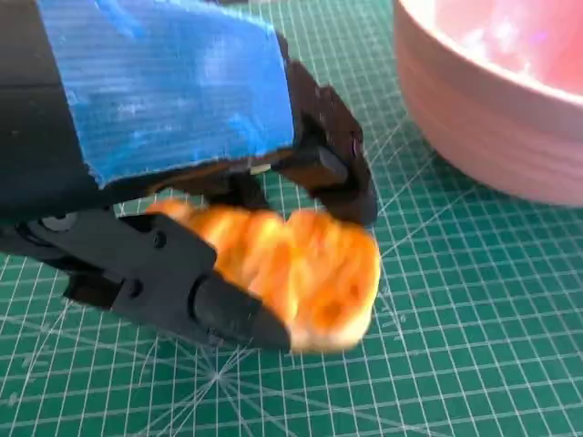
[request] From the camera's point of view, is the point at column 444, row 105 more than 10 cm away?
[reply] yes
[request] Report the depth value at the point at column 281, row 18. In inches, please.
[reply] 13.1 in
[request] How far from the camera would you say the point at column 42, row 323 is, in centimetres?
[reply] 17.5 cm
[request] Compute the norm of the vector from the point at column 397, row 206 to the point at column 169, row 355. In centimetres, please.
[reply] 14.5 cm
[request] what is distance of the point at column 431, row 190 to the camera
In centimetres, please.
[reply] 21.4 cm
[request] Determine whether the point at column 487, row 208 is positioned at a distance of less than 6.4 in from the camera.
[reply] no
